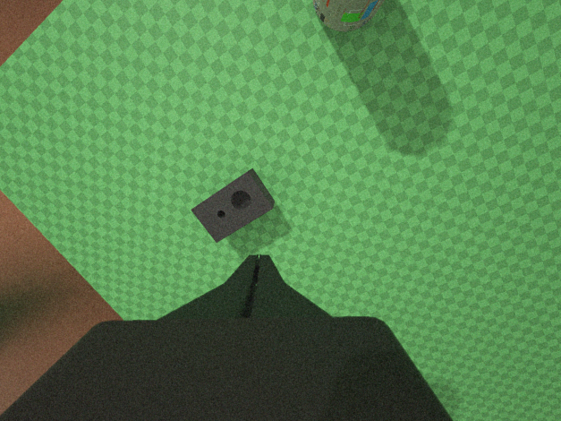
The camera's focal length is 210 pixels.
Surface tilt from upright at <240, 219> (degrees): 90 degrees
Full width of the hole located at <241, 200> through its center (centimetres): 2.5 cm
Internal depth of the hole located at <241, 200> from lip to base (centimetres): 1.2 cm
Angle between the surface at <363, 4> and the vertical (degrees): 0 degrees
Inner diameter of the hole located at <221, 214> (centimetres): 1.0 cm
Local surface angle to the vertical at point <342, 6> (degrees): 0 degrees
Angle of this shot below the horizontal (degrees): 72 degrees
